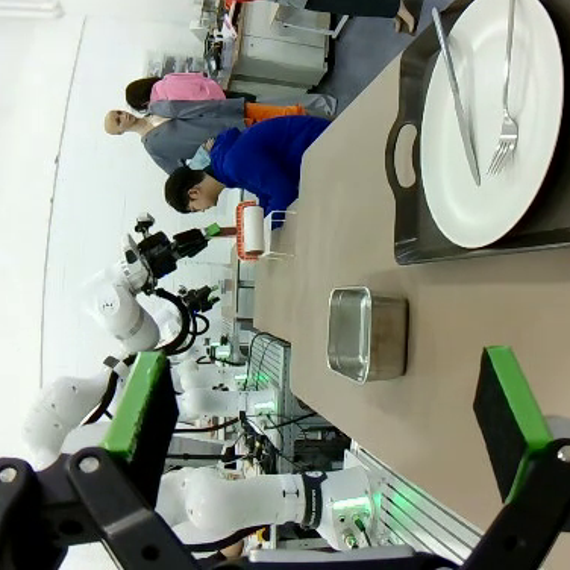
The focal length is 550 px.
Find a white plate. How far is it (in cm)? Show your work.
Location: (475, 214)
Opposite edges: (470, 248), (506, 32)
Size in the image = √((506 − 470)² + (248 − 32)²) = 219 px
True size ≈ 21.1 cm
Distance from the camera = focal length × true size ÷ size in the image = 550 × 21.1 ÷ 219 = 53.0 cm
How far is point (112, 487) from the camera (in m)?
0.088
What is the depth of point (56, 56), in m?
4.743
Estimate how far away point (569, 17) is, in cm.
41.9
